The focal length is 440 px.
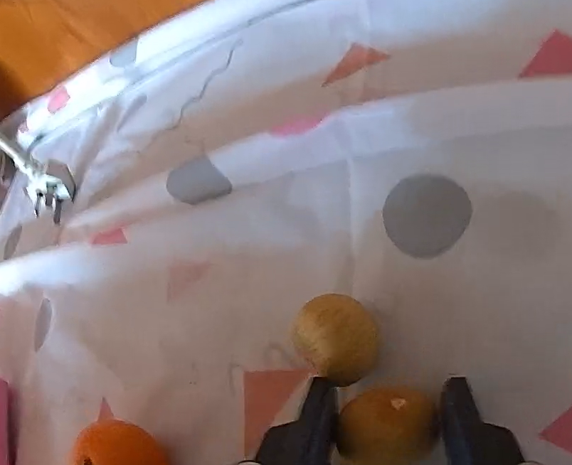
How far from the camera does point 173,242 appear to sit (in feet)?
0.62

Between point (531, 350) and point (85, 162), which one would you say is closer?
point (531, 350)

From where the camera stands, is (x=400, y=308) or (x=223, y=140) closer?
(x=400, y=308)

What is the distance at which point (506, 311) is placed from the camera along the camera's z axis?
0.379 feet

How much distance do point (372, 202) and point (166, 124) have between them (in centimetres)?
15.1

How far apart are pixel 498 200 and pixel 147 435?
5.83 inches

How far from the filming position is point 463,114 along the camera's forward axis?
13.4 cm

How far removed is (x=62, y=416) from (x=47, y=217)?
0.15m

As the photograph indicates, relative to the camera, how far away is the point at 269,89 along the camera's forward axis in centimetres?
21.2

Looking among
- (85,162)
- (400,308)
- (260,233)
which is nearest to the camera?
(400,308)

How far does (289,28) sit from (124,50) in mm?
140

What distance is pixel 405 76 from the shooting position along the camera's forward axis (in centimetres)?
18.0

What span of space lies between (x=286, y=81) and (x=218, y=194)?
70 mm

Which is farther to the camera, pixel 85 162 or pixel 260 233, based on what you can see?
pixel 85 162

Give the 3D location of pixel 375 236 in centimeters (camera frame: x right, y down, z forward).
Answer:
(3.0, 0.1, 14.7)

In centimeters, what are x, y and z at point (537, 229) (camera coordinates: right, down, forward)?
(7.7, -0.2, 12.0)

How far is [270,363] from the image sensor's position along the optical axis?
0.480 ft

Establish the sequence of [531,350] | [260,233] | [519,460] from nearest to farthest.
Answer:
[519,460] → [531,350] → [260,233]

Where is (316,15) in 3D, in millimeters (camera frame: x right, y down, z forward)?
(11, -117, 215)

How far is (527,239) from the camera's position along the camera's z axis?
12.0 cm

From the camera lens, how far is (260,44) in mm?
228

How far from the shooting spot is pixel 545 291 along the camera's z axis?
0.367ft

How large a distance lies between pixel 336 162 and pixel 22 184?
0.33m
